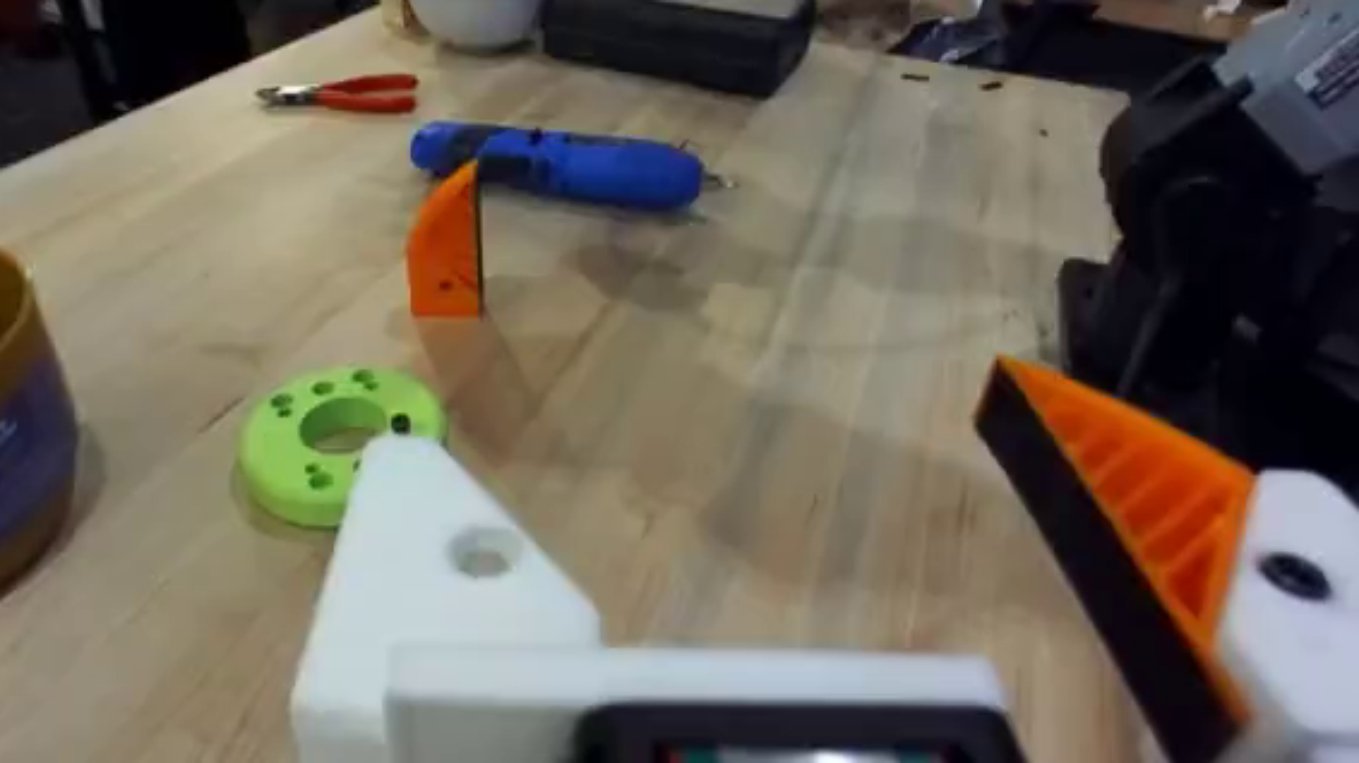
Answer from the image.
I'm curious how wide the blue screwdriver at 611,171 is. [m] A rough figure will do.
Roughly 0.04 metres
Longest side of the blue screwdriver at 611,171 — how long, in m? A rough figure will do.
Roughly 0.20 metres
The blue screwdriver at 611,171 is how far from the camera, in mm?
Roughly 583 millimetres
